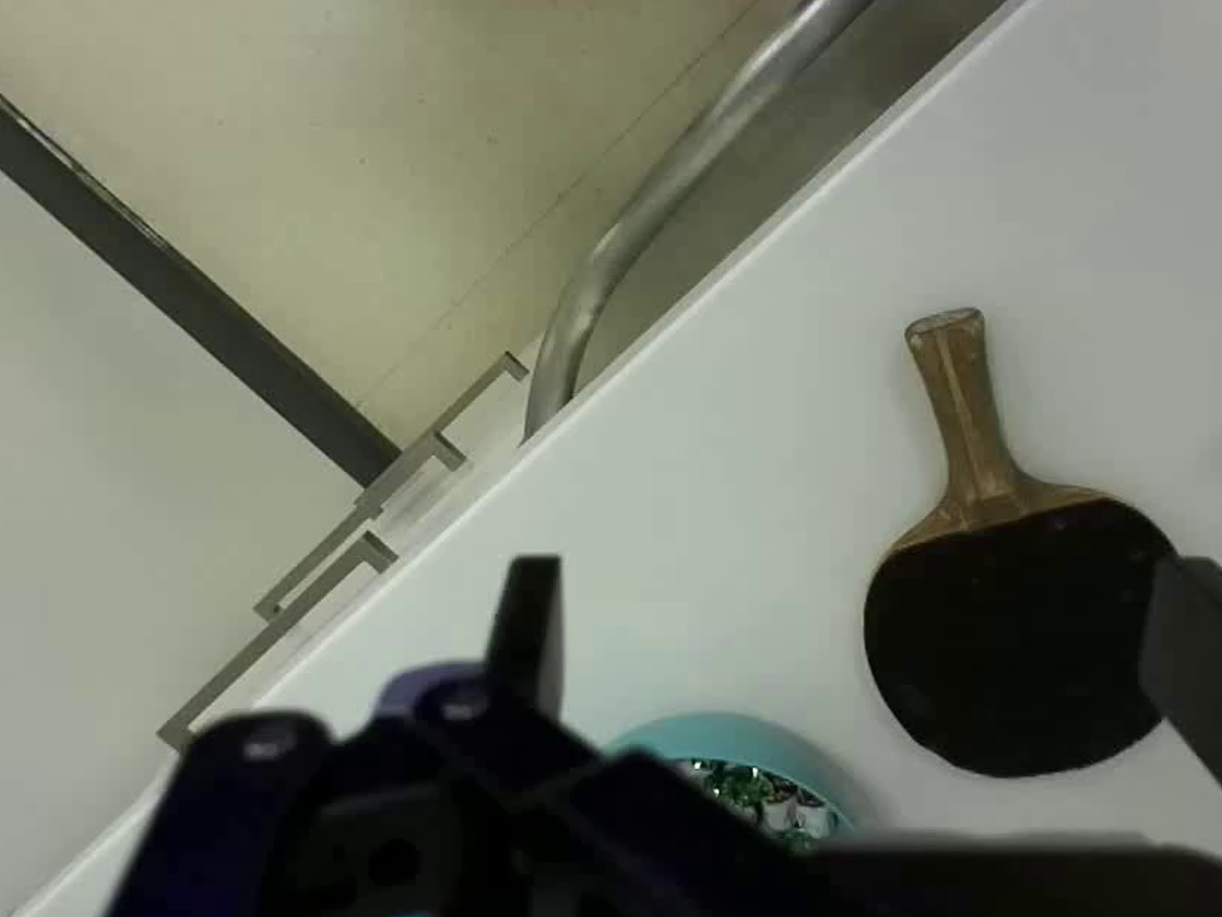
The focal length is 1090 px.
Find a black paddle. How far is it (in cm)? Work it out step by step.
Pixel: (1012, 651)
Endpoints: (903, 536), (1161, 557)
Size in the image = sqrt((1161 - 903)**2 + (557 - 536)**2) = 259 px
Actual size ~ 11.5 cm
Depth = focal length * actual size / size in the image = 1090 * 11.5 / 259 = 48.4 cm
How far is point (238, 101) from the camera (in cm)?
137.8
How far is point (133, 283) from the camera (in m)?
1.34
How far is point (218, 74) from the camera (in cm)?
137.1
